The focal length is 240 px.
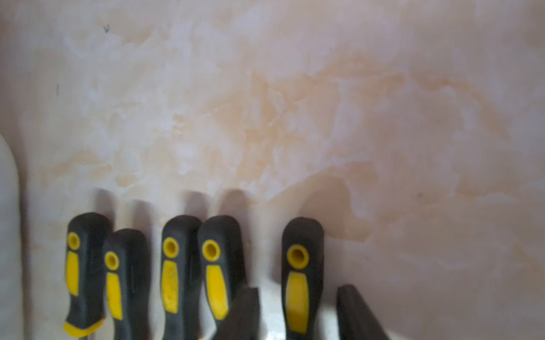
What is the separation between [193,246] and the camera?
0.361ft

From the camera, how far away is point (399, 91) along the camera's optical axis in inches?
3.45

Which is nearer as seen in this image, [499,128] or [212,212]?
[499,128]

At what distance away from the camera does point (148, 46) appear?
0.418 ft

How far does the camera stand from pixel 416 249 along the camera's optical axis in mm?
87

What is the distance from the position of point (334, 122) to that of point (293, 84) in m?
0.023

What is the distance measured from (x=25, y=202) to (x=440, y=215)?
8.90 inches

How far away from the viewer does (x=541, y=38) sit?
0.235ft

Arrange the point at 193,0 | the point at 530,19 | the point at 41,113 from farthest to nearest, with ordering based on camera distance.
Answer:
the point at 41,113 > the point at 193,0 > the point at 530,19

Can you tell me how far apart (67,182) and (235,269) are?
0.115 m

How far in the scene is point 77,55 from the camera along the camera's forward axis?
0.144 metres

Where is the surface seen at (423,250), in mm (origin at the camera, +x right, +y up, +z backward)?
(57, -28, -86)

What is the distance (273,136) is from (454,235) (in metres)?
0.078

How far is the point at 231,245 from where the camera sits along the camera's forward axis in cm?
10.4

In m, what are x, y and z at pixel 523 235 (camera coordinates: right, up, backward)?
(0.086, -0.021, -0.075)

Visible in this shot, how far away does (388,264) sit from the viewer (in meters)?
0.090

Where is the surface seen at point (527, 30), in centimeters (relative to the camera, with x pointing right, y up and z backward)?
(8.6, 4.4, -7.3)

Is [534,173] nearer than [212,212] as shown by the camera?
Yes

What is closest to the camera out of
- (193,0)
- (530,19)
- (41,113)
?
(530,19)

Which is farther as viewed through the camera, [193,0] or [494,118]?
[193,0]

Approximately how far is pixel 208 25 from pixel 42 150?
0.409 feet

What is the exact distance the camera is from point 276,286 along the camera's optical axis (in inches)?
4.23

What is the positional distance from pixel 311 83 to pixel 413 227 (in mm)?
67
